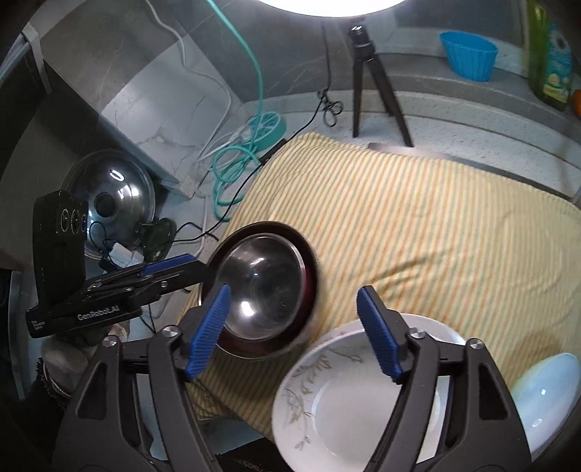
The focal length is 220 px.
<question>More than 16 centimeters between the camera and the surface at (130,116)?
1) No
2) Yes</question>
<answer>2)</answer>
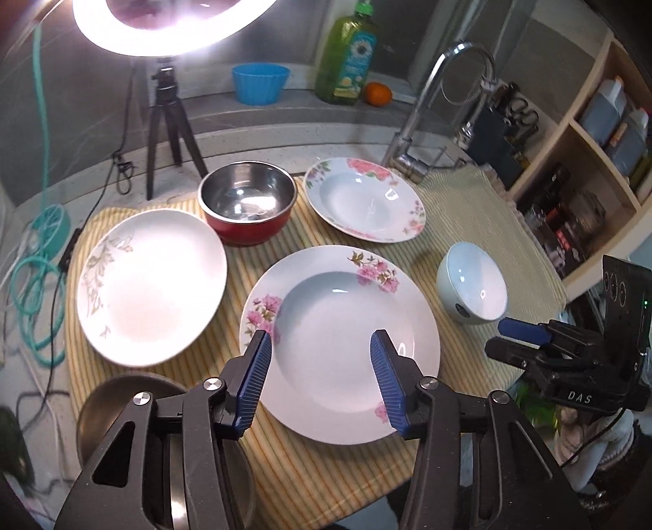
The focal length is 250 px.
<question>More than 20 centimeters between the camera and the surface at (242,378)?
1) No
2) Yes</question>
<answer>1)</answer>
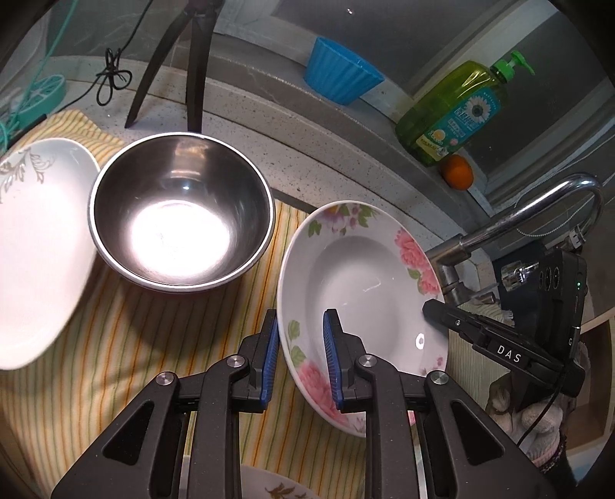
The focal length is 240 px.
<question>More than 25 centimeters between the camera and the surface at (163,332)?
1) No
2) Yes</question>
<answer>1)</answer>
